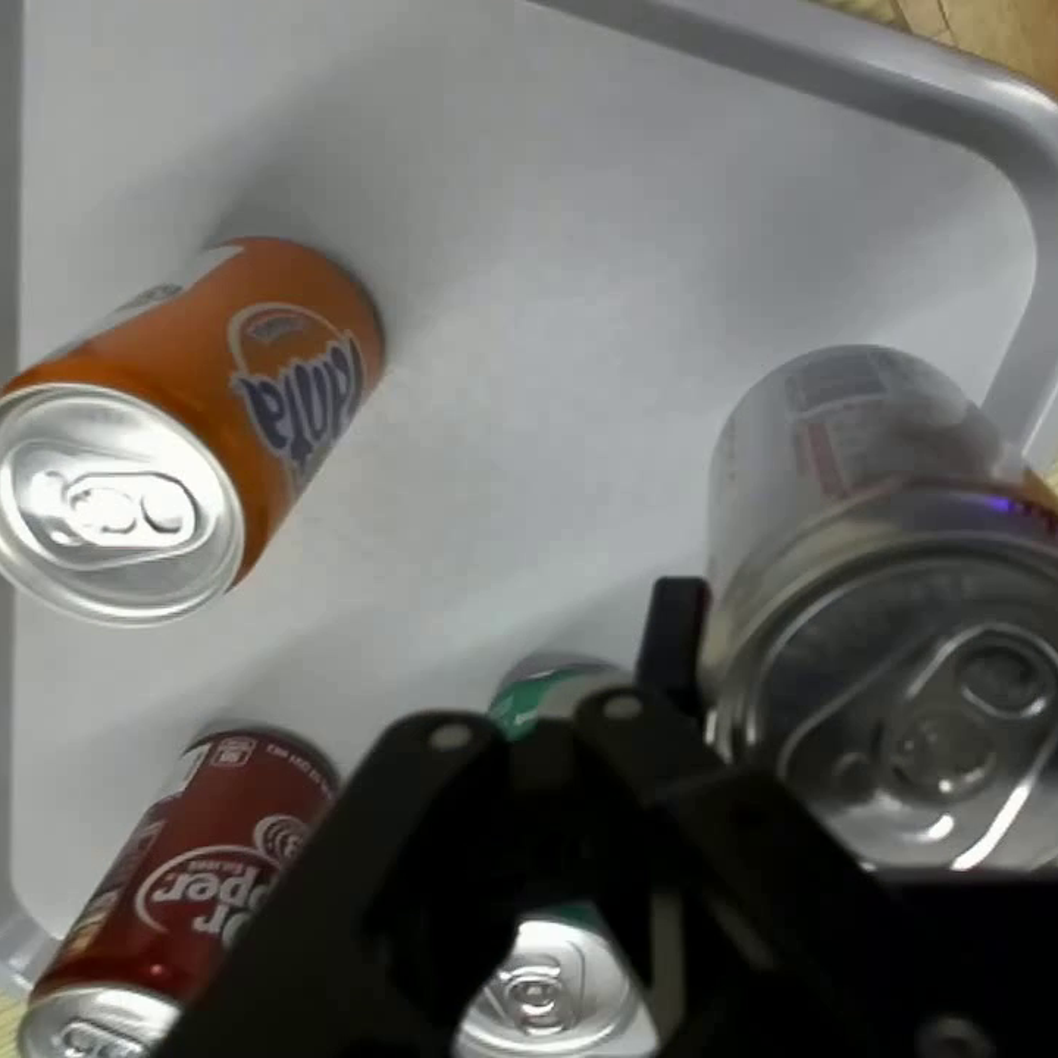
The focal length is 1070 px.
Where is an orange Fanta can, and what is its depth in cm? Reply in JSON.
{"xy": [290, 346], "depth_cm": 24.4}
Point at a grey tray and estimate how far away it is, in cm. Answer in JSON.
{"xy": [534, 279], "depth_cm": 29.3}
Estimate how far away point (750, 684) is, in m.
0.14
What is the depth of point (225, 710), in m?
0.36
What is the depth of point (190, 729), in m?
0.36
